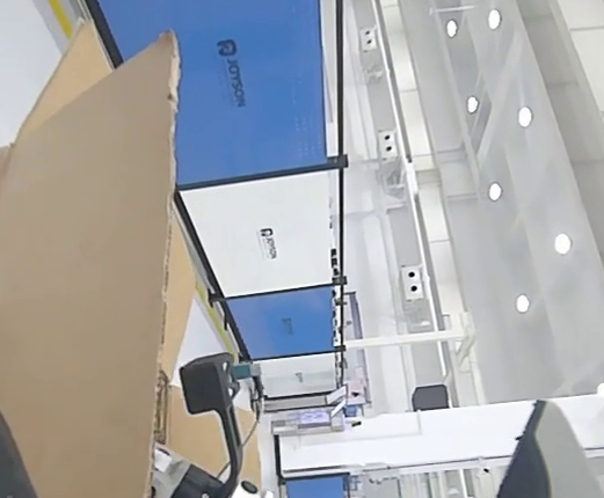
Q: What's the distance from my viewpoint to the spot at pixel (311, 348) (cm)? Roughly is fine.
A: 503 cm or so.
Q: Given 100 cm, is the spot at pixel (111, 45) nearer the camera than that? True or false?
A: False
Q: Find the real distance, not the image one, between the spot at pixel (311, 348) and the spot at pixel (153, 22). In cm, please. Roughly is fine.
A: I'd say 316 cm.
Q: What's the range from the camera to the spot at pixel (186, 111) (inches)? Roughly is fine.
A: It's roughly 116 in from the lens.
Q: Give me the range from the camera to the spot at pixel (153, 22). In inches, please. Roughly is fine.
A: About 101 in from the camera.
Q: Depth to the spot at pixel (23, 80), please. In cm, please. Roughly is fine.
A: That's 198 cm.
